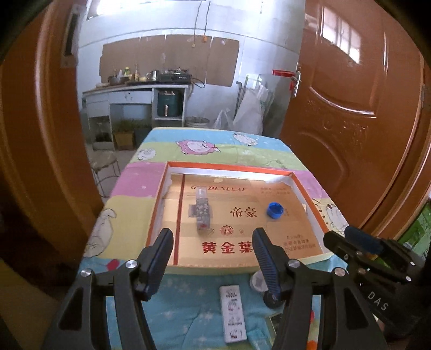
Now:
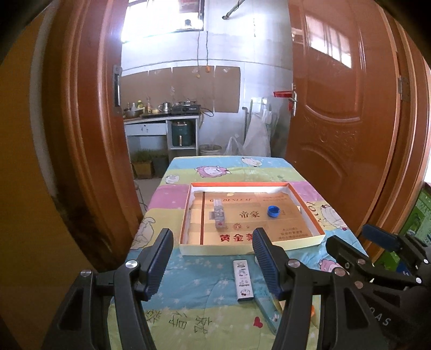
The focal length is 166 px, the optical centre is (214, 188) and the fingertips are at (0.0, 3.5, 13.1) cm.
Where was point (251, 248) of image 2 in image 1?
[245, 263]
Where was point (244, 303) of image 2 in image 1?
[235, 346]
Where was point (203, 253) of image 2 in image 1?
[178, 271]
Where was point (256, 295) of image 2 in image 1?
[251, 337]
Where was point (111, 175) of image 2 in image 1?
[48, 154]
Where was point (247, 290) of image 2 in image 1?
[239, 331]
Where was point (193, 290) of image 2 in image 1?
[164, 326]
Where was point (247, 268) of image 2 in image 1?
[240, 298]
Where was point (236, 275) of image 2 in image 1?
[224, 309]
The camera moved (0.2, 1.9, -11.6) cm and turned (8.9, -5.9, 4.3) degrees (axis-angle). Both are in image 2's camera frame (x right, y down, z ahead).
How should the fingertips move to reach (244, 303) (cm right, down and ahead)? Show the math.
In image 1: (235, 346)
Lens distortion: too large to triangulate
Estimated depth ≈ 20.9 cm
Right of the camera ≈ 4.8 cm
Down from the camera ≈ 17.9 cm
From the fingertips = (right, down, depth) - fingertips = (4.8, 17.9, 20.9) - (0.0, 3.5, 13.1) = (4.8, 14.4, 7.8) cm
Is that point where the fingertips would close? no
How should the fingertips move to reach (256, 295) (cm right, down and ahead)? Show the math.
In image 1: (251, 337)
Lens distortion: too large to triangulate
Estimated depth ≈ 21.2 cm
Right of the camera ≈ 6.6 cm
Down from the camera ≈ 16.7 cm
From the fingertips = (right, down, depth) - fingertips = (6.6, 16.7, 21.2) - (0.0, 3.5, 13.1) = (6.6, 13.2, 8.1) cm
Is that point where the fingertips would close? no
